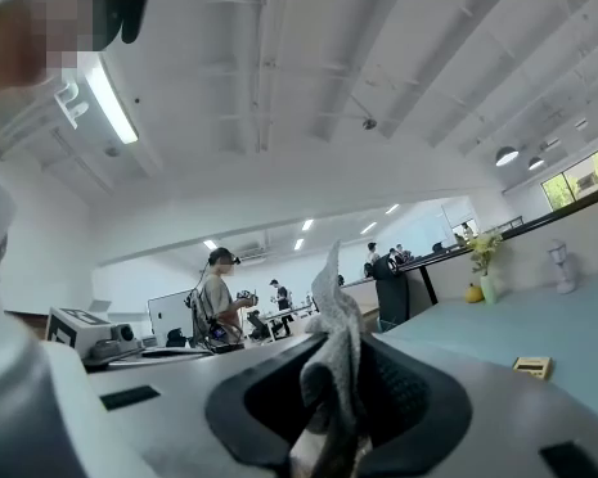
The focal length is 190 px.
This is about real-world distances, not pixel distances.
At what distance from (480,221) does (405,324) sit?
16.677 ft

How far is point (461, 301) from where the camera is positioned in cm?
75.1

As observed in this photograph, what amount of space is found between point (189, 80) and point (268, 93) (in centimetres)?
92.7

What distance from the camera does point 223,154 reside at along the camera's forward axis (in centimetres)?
291.7

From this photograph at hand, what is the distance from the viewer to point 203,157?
287.5 cm

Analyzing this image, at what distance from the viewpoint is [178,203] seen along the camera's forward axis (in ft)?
8.772

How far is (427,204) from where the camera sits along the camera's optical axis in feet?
15.005

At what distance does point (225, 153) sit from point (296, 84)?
1.484 meters

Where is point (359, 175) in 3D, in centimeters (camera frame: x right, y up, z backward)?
(102.7, 112.2, -316.6)

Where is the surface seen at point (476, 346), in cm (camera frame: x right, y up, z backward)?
(47.8, -31.5, -36.2)

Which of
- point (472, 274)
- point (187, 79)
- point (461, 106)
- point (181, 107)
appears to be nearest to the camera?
point (472, 274)

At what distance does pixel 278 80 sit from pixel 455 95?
11.292 feet

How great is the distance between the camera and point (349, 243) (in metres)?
5.242

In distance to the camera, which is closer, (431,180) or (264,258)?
(431,180)

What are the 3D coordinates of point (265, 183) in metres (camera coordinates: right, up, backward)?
(-0.518, 0.833, -2.900)

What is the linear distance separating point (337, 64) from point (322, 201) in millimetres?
1964

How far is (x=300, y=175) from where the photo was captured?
3005 mm

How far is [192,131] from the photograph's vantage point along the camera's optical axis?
2.429 meters

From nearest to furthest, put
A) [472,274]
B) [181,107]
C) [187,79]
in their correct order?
[472,274] < [187,79] < [181,107]

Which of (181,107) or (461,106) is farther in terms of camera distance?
(461,106)

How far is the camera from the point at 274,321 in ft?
15.257

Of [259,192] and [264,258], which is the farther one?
[264,258]

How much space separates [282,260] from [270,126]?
398.9 cm
